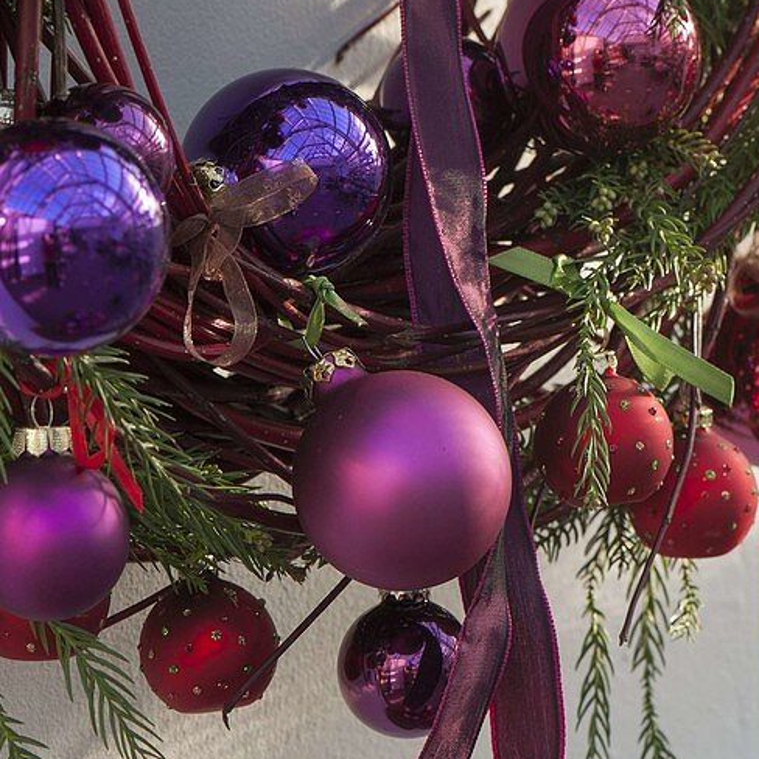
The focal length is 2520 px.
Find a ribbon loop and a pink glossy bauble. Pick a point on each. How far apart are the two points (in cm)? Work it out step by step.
Ribbon loop: at (224, 246), depth ≈ 72.4 cm
Pink glossy bauble: at (402, 479), depth ≈ 69.0 cm
Offset in the image plane ≈ 8.4 cm
Depth offset = 72.4 − 69.0 = 3.4 cm
Total distance = √(offset in the image plane² + depth offset²) = √(8.4² + 3.4²) = 9.1 cm
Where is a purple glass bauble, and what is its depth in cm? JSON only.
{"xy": [52, 237], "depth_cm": 63.1}
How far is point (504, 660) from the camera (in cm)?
75.4
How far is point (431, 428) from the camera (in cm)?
69.5
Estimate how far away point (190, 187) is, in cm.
73.8
